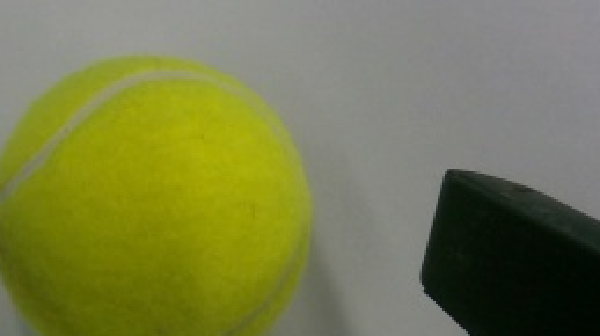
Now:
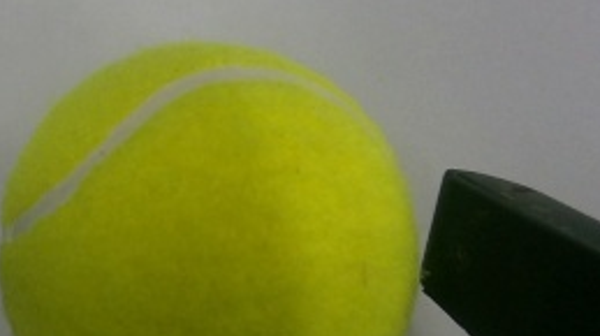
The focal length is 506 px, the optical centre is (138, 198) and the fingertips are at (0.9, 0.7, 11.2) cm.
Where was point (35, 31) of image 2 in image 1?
[20, 54]
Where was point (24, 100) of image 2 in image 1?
[10, 112]
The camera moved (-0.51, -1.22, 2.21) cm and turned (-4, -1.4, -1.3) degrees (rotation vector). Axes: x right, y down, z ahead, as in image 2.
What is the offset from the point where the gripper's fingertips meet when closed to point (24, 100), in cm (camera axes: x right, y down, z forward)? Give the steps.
In image 1: (10, 112)
Lens distortion: small
Corrected for the turn = (10, 112) rotated by (4, 1.4, 1.3) degrees = (24, 73)
Parallax in y = 73 - 100 = -27 px
Pixels from centre = 73 - 198 = -125 px
Depth = (focal length * move down - pixels from centre * move ahead) / parallax = (506 * (-1.22) - (-125) * 2.21) / (-27) = (-617.32 - (-276.25)) / (-27) = -341.07 / (-27) = 12.6 cm
Right of the camera = (x - centre x) * depth / focal length = (24 - 138) * 12.6 / 506 = -2.8 cm
Down from the camera = (y - centre y) * depth / focal length = (100 - 198) * 12.6 / 506 = -2.4 cm
Offset = (right, down, depth) - fingertips = (-2.8, -2.4, 12.6) - (0.9, 0.7, 11.2) = (-3.7, -3.1, 1.4) cm
Would closing now pinch that exact spot? no
